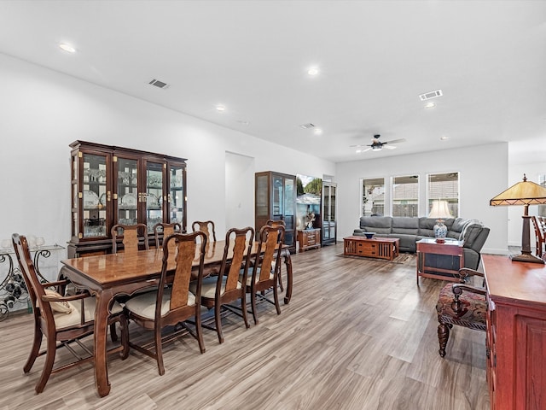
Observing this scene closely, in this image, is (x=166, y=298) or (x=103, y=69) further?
(x=103, y=69)

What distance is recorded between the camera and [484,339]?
260cm

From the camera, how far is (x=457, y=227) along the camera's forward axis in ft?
21.2

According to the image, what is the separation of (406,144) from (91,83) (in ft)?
24.1

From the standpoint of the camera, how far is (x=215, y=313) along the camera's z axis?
8.32 feet

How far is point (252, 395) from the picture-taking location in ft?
5.98

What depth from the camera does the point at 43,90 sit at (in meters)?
3.47

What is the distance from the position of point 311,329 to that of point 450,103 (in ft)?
14.4

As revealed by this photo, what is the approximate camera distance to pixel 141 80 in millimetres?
3797

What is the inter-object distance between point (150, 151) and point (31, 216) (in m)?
1.88

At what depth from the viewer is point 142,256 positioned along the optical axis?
9.16 feet

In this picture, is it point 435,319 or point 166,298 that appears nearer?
point 166,298

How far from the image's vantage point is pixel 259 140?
6.89m

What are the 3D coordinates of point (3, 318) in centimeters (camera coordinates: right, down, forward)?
(-311, 131, 306)

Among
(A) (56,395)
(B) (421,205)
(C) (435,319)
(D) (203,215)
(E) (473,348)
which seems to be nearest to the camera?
(A) (56,395)

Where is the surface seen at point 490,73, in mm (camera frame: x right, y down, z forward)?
(2873, -1744, 3502)

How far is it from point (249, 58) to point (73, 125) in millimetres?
2668

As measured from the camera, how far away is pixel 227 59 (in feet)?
10.6

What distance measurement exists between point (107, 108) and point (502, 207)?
9.68m

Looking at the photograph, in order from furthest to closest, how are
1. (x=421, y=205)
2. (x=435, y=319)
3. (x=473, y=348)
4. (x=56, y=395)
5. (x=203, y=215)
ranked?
(x=421, y=205), (x=203, y=215), (x=435, y=319), (x=473, y=348), (x=56, y=395)

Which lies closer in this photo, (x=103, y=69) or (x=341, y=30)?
(x=341, y=30)

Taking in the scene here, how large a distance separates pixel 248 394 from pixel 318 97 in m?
4.04

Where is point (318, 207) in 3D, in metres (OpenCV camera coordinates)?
(1.47, 0.07, 8.53)
